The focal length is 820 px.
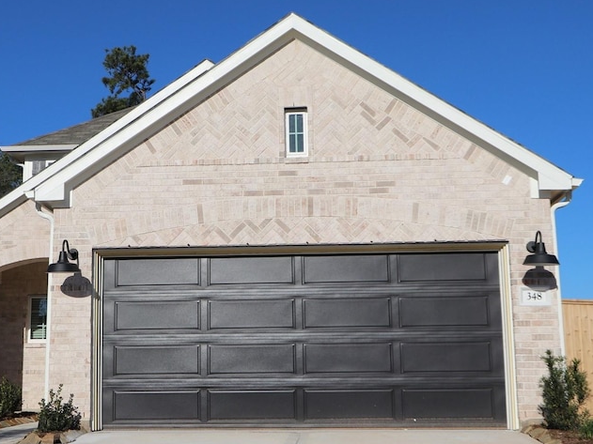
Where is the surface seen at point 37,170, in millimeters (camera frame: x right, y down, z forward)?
(-6052, -1209, 18848)

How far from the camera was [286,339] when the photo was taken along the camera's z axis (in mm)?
11848

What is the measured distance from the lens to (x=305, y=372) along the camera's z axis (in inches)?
464

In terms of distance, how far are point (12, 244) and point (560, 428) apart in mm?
9890

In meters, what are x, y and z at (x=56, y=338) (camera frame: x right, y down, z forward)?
(-3.45, 1.68, 11.63)

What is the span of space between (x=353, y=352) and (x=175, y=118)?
14.2 feet

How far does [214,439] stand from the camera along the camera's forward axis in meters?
10.8

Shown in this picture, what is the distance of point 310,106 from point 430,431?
495 centimetres

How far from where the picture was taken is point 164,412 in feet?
38.7

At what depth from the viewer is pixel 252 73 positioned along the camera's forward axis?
1243cm

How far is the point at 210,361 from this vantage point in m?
11.8

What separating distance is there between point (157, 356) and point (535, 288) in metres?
5.42

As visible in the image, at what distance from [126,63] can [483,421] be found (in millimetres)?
34263

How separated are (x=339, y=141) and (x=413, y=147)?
1.06 metres

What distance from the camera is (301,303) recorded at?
11.9m

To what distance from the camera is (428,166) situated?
12.0 m

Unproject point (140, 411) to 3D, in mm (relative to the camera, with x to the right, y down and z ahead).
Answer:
(-2261, 2753, 11792)

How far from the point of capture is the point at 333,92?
12.3 metres
